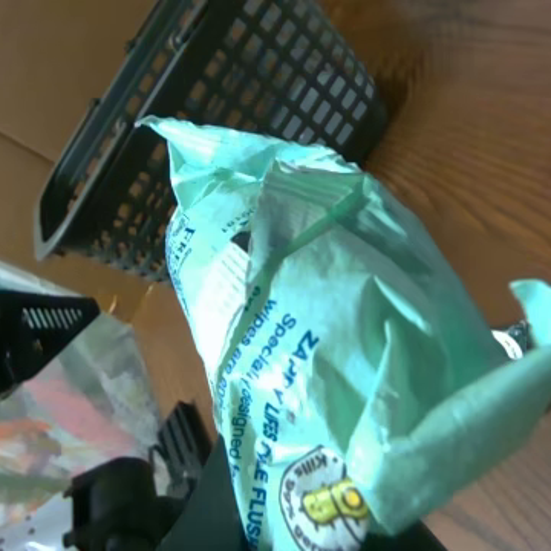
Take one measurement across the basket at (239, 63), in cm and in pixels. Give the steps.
Actual size ≈ 43.1 cm
Edges: (35, 217), (337, 34)
Apparent size = √((337 - 35)² + (217 - 34)²) = 353 px
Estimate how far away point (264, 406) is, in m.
0.069
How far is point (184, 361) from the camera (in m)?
0.762
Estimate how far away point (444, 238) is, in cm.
48.4
